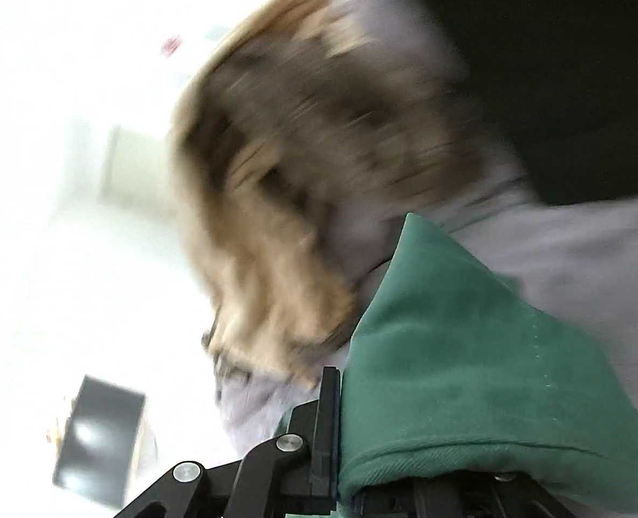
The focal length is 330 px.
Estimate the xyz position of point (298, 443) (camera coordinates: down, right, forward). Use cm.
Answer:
(4.5, -0.6, 7.3)

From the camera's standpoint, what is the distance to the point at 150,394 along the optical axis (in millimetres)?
1542

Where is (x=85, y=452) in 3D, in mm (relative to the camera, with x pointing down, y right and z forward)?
(876, -1151, 1100)

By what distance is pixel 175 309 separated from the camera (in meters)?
2.046

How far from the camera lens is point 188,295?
2.176 metres

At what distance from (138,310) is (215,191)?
5.963 feet

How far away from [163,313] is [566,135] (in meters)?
2.195

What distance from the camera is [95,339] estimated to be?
1591mm

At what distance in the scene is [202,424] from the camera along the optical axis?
1.552m

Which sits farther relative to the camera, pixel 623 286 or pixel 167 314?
pixel 167 314

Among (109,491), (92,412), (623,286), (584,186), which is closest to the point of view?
(623,286)

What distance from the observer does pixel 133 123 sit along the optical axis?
200.3 centimetres

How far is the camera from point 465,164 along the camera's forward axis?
0.857 feet

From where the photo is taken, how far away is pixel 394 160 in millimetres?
285

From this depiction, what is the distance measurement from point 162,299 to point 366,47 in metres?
2.133

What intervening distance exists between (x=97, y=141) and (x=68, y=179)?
1.688 feet

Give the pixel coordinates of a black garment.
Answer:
[619,60]

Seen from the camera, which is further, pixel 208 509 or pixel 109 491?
pixel 109 491
